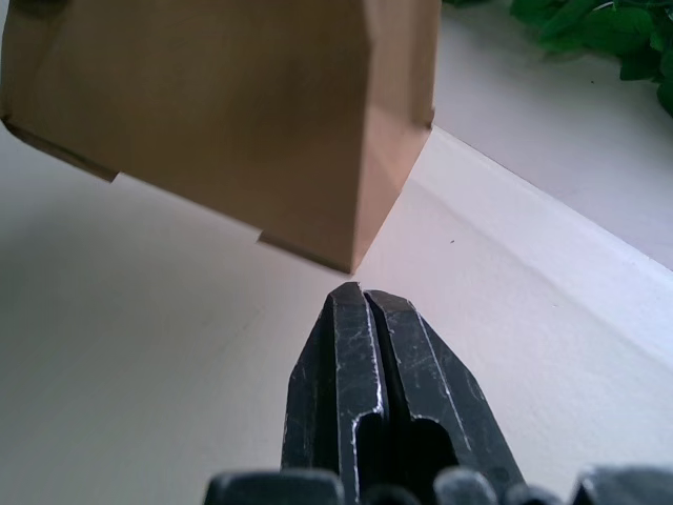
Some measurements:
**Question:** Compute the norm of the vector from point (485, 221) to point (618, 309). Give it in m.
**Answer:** 0.081 metres

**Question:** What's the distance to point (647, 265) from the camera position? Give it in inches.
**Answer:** 8.7 inches

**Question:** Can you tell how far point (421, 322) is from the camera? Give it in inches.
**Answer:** 3.0 inches

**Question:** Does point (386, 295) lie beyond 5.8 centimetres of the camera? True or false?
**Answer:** true

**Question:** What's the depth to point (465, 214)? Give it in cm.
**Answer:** 24.9 centimetres

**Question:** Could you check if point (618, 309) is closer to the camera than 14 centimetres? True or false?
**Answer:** false

